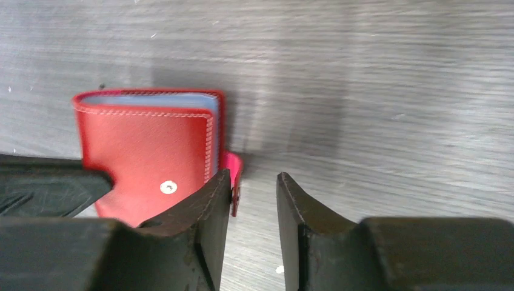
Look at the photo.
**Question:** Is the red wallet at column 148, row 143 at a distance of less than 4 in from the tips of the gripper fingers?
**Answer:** yes

